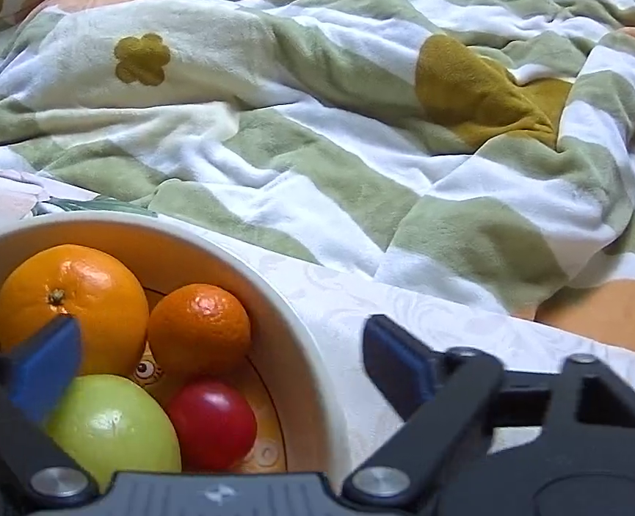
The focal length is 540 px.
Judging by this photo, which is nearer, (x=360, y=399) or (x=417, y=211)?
(x=360, y=399)

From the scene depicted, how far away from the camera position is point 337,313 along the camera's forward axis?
23.0cm

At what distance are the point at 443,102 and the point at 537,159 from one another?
125 millimetres

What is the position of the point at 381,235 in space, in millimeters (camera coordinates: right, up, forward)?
(53, 18, 453)

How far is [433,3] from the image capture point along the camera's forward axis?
26.36 inches

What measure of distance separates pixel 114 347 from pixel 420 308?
5.35 inches

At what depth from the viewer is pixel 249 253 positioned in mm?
259

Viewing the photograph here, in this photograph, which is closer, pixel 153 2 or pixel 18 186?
pixel 18 186

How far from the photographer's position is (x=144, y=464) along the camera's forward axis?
0.445 feet

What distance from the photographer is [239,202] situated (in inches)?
18.36

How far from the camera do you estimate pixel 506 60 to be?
60.8 centimetres

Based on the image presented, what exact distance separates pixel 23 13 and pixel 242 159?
43.5cm

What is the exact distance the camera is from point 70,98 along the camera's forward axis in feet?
1.716

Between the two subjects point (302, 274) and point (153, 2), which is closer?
point (302, 274)

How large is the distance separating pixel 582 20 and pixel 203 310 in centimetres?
69.2

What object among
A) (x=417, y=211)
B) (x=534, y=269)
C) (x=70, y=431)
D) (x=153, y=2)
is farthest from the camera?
(x=153, y=2)

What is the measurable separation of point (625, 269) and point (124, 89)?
1.748ft

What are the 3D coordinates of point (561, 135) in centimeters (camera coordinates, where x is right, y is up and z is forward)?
(23.2, 10.6, 46.8)

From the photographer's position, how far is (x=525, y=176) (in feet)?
1.448

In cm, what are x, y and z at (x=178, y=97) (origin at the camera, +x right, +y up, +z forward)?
(-14.3, 16.7, 54.1)

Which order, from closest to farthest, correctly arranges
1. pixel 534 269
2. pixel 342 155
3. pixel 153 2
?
pixel 534 269, pixel 342 155, pixel 153 2

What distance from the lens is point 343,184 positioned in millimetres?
483

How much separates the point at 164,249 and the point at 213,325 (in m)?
0.042
